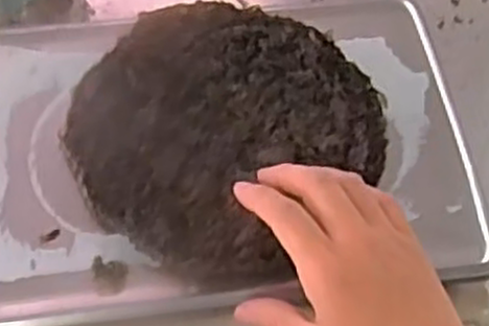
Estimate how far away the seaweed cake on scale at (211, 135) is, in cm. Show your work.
Edges: (62, 145), (387, 145)
Real size ≈ 21.0 cm
Size in pixels = 387 - 62 = 325 px
Focal length ≈ 820 px
Distance = focal length * real size / size in pixels = 820 * 21.0 / 325 = 53.0 cm
